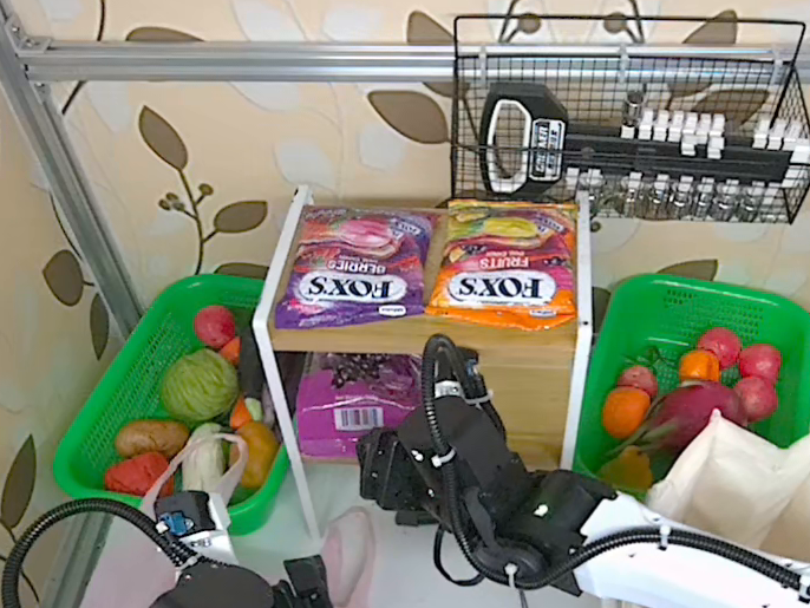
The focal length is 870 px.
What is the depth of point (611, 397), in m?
1.090
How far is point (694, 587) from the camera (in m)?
0.565
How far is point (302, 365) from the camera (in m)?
0.888
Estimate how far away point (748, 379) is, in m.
1.107
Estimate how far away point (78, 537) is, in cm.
108.7
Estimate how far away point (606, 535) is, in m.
0.581
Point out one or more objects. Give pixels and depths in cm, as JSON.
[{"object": "orange tangerine", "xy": [627, 406], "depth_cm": 107.5}, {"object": "green cabbage", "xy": [201, 386], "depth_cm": 105.8}]
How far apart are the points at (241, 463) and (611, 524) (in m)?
0.525
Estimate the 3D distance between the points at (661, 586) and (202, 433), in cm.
69.9
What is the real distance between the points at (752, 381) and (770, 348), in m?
0.068
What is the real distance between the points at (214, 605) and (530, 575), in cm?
21.7
